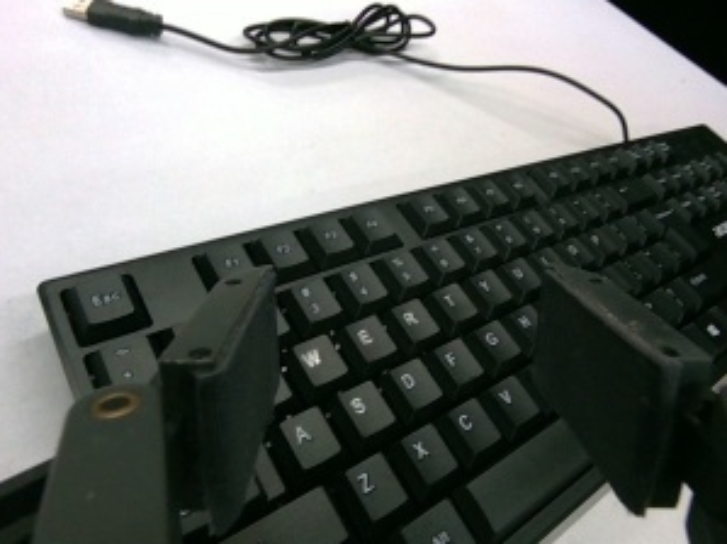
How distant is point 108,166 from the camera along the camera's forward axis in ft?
0.677

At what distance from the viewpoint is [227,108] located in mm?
254

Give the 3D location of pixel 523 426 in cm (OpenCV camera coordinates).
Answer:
(5.0, 4.8, 16.4)

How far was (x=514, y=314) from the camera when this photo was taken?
19.1cm

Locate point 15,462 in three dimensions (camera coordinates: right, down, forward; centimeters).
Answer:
(-8.8, 4.8, 13.4)

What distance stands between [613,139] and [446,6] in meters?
0.177

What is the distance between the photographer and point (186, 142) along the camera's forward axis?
229mm

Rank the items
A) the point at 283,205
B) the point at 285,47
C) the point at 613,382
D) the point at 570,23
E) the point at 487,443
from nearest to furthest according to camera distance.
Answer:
the point at 613,382, the point at 487,443, the point at 283,205, the point at 285,47, the point at 570,23

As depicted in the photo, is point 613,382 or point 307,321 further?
point 307,321

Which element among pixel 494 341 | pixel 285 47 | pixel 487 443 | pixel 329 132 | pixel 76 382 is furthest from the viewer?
pixel 285 47

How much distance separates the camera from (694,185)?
0.310 meters

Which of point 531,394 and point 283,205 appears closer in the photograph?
point 531,394

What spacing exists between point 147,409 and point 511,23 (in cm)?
47.0

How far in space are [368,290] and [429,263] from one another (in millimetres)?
31

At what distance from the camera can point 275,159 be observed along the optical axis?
0.240 meters

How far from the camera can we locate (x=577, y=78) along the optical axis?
0.411 metres

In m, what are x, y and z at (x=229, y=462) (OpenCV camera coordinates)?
(-0.019, 0.028, 0.077)

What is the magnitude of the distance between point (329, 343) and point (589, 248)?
136mm

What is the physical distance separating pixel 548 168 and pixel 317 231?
138mm

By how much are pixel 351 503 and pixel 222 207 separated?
126 millimetres

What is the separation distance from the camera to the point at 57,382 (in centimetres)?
14.9

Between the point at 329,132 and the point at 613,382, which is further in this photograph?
the point at 329,132

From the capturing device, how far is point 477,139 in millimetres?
304
